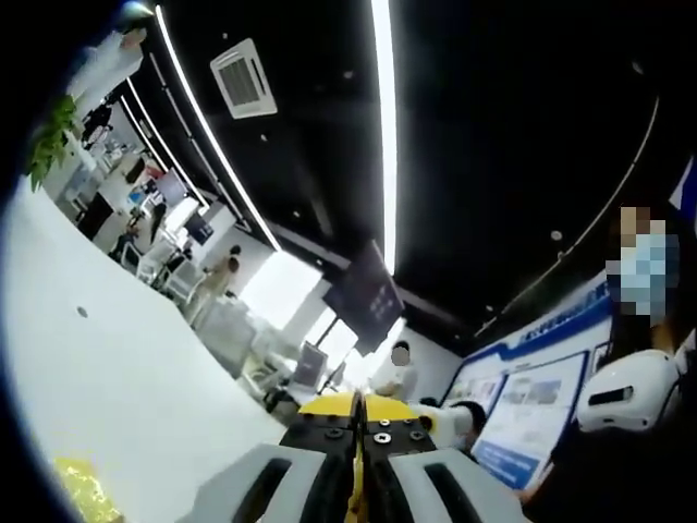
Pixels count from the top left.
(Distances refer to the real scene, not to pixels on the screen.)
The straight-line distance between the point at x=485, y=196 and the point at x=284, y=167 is 2.56 m.
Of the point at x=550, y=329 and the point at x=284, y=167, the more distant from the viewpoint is the point at x=284, y=167.
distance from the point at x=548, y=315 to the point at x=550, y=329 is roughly 0.26 m
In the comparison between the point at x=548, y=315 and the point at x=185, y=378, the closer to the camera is the point at x=185, y=378.
